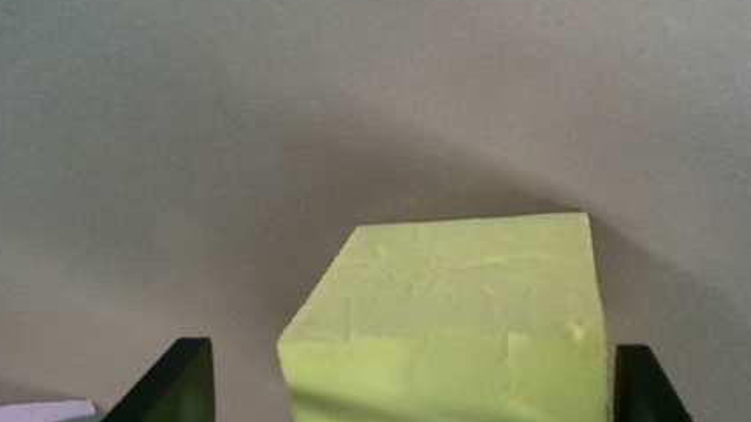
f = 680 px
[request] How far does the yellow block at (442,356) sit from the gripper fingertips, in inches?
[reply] roughly 1.7 in
